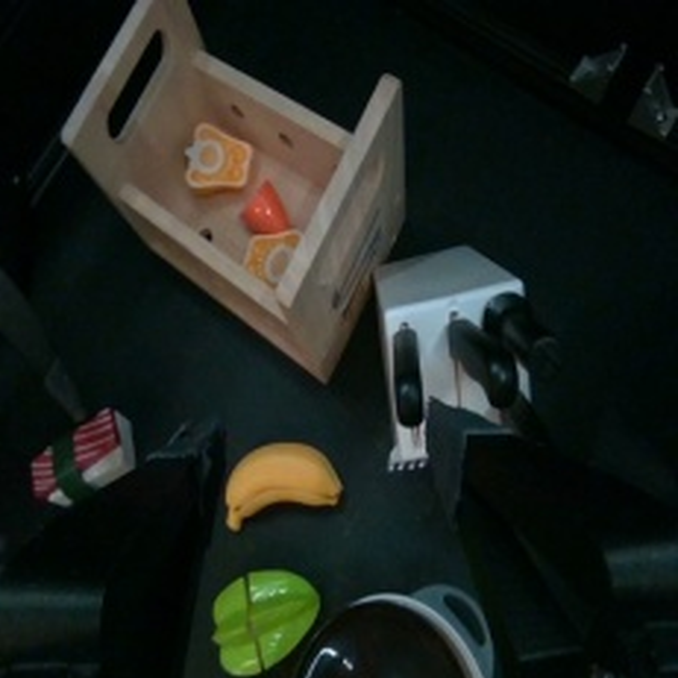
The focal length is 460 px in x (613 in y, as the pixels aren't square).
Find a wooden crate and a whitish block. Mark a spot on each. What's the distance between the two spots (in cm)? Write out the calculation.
Wooden crate: pixel (297, 186), depth ≈ 40.2 cm
Whitish block: pixel (447, 303), depth ≈ 24.3 cm
Difference in the image plane ≈ 12.5 cm
Depth difference = 40.2 - 24.3 = 15.9 cm
Total distance = √(difference in the image plane² + depth difference²) = √(12.5² + 15.9²) = 20.2 cm
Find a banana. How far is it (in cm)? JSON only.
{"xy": [286, 479], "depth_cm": 33.5}
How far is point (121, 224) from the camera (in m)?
0.458
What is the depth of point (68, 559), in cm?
7.6
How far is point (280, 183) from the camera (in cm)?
40.8
